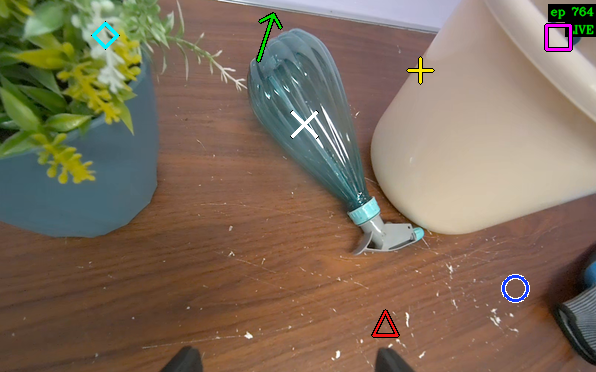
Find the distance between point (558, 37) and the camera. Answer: 149 millimeters.
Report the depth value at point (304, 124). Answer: 244 millimeters.
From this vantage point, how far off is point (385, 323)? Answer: 236 millimeters.
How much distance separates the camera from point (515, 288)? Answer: 310 millimeters.
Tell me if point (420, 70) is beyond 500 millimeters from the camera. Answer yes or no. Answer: No.
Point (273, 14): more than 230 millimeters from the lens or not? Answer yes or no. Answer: Yes.
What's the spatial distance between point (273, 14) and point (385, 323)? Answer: 423 millimeters.
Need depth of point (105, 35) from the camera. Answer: 79 millimeters.
